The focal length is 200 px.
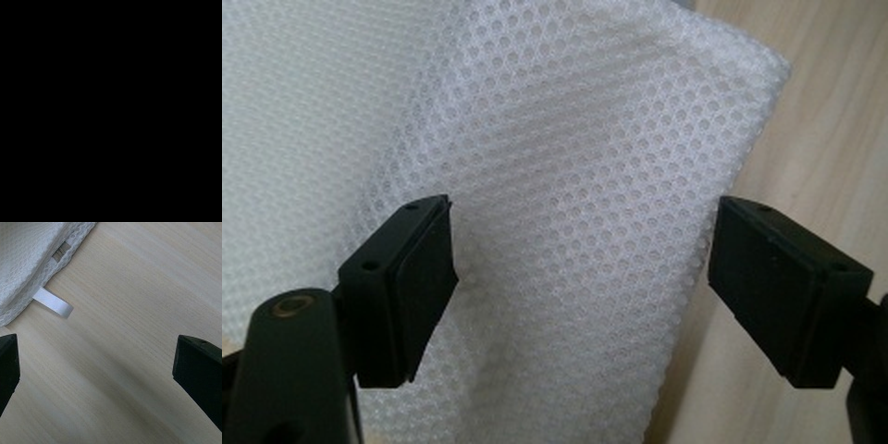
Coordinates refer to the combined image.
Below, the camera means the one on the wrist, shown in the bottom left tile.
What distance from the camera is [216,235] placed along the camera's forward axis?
153 mm

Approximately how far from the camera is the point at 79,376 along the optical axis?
14.6 cm

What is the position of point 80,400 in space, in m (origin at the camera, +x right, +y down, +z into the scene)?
(-0.022, 0.049, 0.144)

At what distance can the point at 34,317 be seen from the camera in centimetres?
15.3

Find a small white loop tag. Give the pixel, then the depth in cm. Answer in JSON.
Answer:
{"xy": [53, 304], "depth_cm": 15.2}

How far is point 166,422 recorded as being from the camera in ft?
0.460

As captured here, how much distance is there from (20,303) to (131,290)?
3.49 inches

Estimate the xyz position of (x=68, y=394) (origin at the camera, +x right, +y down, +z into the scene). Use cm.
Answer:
(-3.2, 4.5, 14.5)

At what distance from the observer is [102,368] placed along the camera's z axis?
146 mm

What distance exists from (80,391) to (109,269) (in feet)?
0.307

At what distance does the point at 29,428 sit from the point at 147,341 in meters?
0.108

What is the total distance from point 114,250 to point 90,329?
0.063m

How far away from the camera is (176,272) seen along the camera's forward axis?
15.1 cm

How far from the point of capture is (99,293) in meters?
0.153

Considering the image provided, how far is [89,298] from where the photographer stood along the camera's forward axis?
0.153 metres
